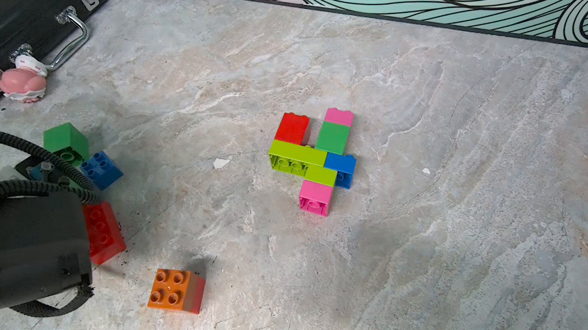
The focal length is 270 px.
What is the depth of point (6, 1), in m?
0.393
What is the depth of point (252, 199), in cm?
31.4
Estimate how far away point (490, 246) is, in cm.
28.1
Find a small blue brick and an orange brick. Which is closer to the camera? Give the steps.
Small blue brick: pixel (100, 169), depth ≈ 32.0 cm
Orange brick: pixel (179, 286), depth ≈ 23.5 cm
Compare the depths: 23.5 < 32.0
Closer to the camera: orange brick
